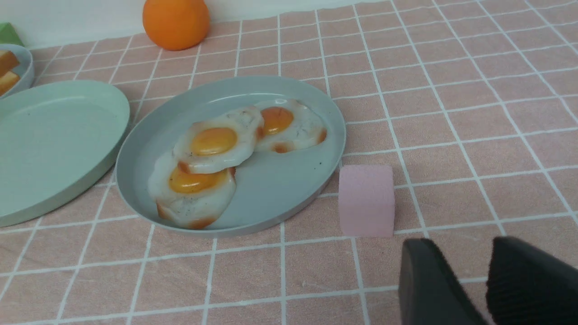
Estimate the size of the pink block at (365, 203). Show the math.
True size ≈ 4.7 cm
Opposite edges: (365, 236), (367, 164)
Size in the image = √((367 - 365)² + (236 - 164)²) = 72 px
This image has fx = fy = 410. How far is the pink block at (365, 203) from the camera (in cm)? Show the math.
Depth = focal length · true size / size in the image = 410 · 4.7 / 72 = 26.8 cm
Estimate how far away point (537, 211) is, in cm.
27.0
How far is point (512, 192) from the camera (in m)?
0.285
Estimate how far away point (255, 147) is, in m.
0.334
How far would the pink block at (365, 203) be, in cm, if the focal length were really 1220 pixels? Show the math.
Depth = focal length · true size / size in the image = 1220 · 4.7 / 72 = 79.6 cm
